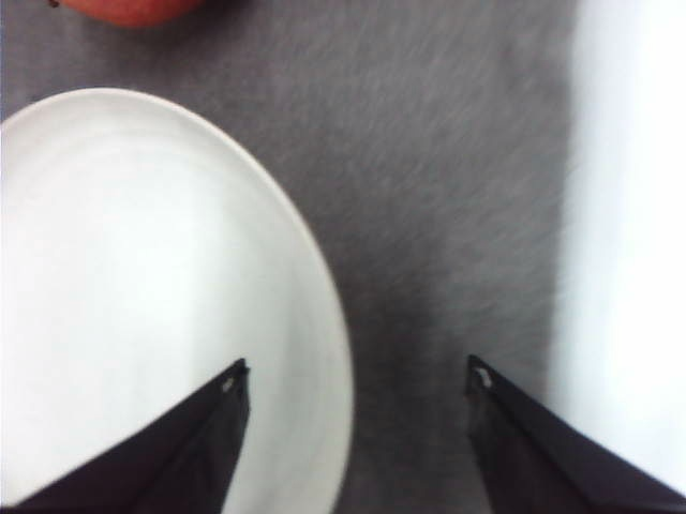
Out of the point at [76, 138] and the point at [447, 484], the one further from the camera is the point at [76, 138].
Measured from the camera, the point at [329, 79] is 0.166m away.
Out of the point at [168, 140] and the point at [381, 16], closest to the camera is the point at [381, 16].
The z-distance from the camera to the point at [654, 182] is 0.134m.
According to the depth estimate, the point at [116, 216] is 0.200m from the camera.
